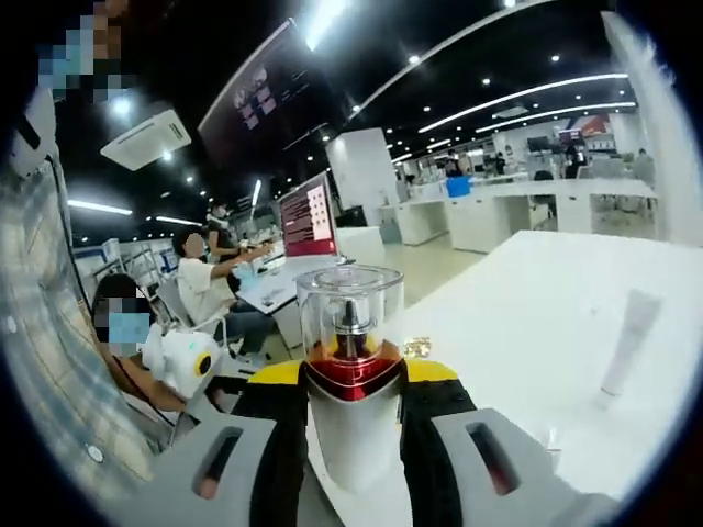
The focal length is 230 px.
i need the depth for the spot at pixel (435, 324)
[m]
0.53
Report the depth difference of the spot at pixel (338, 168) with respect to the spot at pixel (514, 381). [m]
4.61
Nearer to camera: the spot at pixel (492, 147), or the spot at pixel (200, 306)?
spot at pixel (200, 306)
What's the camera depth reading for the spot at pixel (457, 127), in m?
4.67
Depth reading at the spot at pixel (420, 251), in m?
3.48
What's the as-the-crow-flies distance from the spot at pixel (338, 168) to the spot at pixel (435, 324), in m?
4.90
